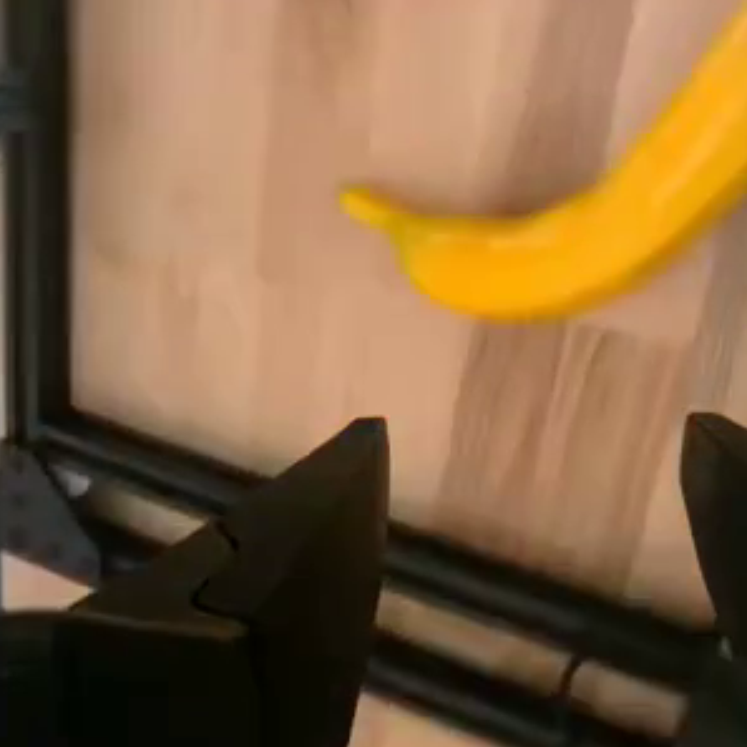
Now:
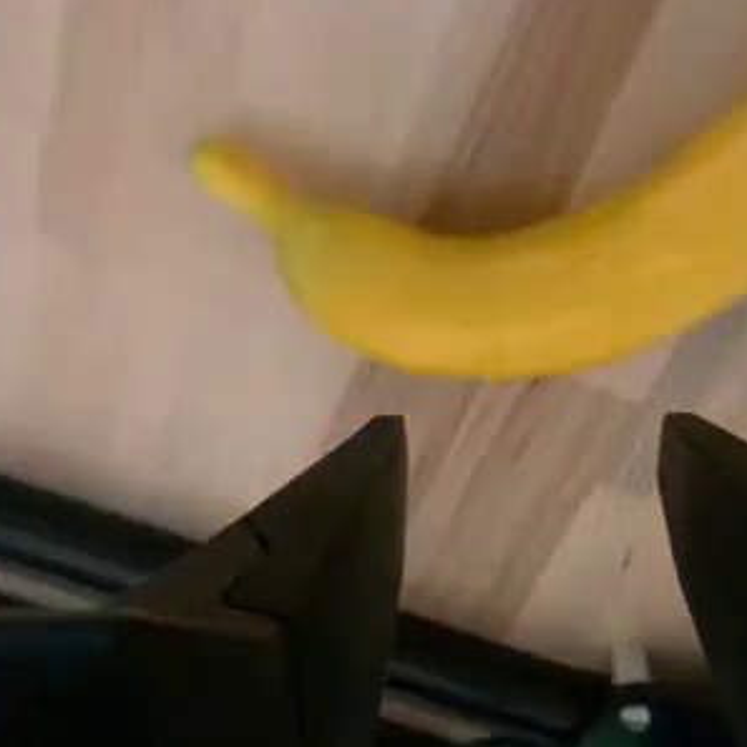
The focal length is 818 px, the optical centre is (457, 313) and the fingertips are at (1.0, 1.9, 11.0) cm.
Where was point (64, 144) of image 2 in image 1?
[270, 211]
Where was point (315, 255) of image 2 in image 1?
[424, 250]
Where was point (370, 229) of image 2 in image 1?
[460, 225]
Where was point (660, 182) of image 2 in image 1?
[650, 137]
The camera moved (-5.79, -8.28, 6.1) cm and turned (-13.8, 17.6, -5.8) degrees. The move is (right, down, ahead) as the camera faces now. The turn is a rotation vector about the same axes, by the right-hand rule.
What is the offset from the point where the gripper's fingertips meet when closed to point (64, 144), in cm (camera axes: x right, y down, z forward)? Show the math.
Same point in image 1: (270, 211)
Lens distortion: small
Without the rotation = (270, 211) rotated by (13.8, -17.6, 5.8) degrees = (-25, -67)
Disparity in y = -67 - 144 = -211 px
Pixels from centre = -67 - 313 = -380 px
Depth = (focal length * move down - pixels from centre * move ahead) / disparity = (818 * (-8.28) - (-380) * 6.1) / (-211) = (-6773.04 - (-2318)) / (-211) = -4455.04 / (-211) = 21.1 cm
Right of the camera = (x - centre x) * depth / focal length = (64 - 457) * 21.1 / 818 = -10.1 cm
Down from the camera = (y - centre y) * depth / focal length = (144 - 313) * 21.1 / 818 = -4.4 cm
From the fingertips = (right, down, depth) - fingertips = (-10.1, -4.4, 21.1) - (1.0, 1.9, 11.0) = (-11.1, -6.3, 10.1) cm
Would the fingertips close on that exact spot? no
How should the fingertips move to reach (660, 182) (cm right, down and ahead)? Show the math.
Same point in image 1: (650, 137)
Lens distortion: small
Without the rotation = (650, 137) rotated by (13.8, -17.6, 5.8) degrees = (428, -68)
Disparity in y = -68 - 182 = -250 px
Pixels from centre = -68 - 313 = -381 px
Depth = (focal length * move down - pixels from centre * move ahead) / disparity = (818 * (-8.28) - (-381) * 6.1) / (-250) = (-6773.04 - (-2324.1)) / (-250) = -4448.94 / (-250) = 17.8 cm
Right of the camera = (x - centre x) * depth / focal length = (660 - 457) * 17.8 / 818 = 4.4 cm
Down from the camera = (y - centre y) * depth / focal length = (182 - 313) * 17.8 / 818 = -2.9 cm
From the fingertips = (right, down, depth) - fingertips = (4.4, -2.9, 17.8) - (1.0, 1.9, 11.0) = (3.4, -4.8, 6.8) cm
Would the fingertips close on that exact spot? no
